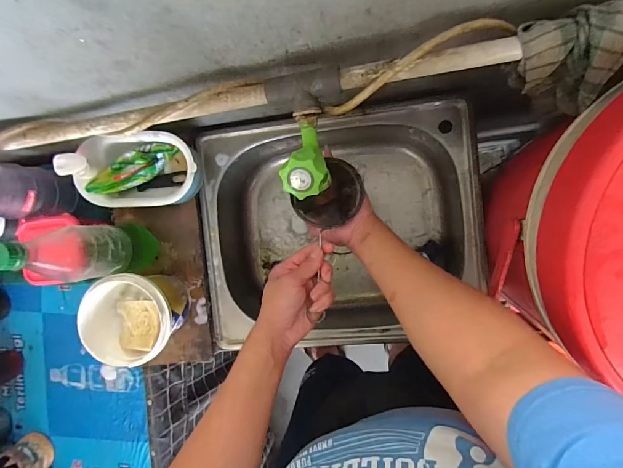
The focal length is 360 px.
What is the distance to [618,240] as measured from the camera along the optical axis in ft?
1.01

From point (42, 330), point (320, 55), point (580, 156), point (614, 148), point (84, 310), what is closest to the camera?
point (614, 148)

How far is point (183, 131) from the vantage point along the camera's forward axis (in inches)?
25.34

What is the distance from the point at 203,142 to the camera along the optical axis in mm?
656

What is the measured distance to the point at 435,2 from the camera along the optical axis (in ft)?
1.16

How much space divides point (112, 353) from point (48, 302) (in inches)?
10.68

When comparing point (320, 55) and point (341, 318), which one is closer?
point (320, 55)

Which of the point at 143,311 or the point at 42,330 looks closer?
the point at 143,311

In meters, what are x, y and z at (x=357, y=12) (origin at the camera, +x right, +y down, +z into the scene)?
(0.045, -0.218, 0.354)

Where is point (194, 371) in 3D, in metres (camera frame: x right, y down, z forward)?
(-0.258, 0.301, 0.791)

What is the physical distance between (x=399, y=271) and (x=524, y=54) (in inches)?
9.86

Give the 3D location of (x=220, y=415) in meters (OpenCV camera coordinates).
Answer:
(-0.095, 0.190, 0.377)

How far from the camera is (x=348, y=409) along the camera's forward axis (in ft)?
2.97

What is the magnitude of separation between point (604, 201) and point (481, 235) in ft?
0.91

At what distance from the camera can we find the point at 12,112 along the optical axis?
0.47 metres

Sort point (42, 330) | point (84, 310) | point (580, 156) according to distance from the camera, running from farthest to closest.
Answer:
point (42, 330) → point (84, 310) → point (580, 156)

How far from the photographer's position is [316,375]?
920 millimetres

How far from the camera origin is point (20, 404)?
2.413ft

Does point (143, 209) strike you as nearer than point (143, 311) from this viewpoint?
No

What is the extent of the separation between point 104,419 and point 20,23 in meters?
0.68

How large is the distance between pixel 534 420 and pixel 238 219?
2.077 ft

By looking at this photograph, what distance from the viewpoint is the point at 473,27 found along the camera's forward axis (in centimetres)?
36.3

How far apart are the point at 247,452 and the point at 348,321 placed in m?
0.43
